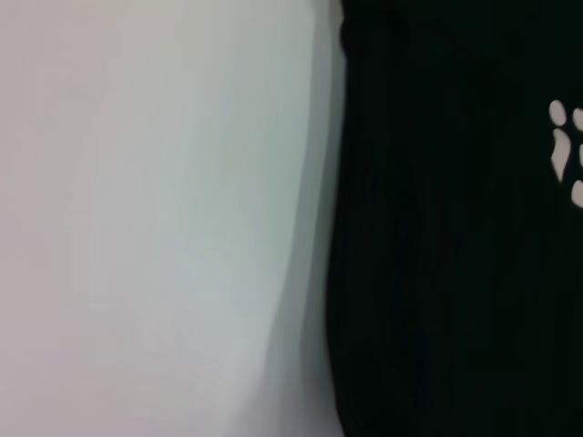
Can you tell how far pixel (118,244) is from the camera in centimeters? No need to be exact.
17
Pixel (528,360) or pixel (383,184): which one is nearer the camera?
pixel (383,184)
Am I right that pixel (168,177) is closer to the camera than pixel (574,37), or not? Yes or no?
Yes.
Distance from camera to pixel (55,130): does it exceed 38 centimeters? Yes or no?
No.
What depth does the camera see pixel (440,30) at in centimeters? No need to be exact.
23
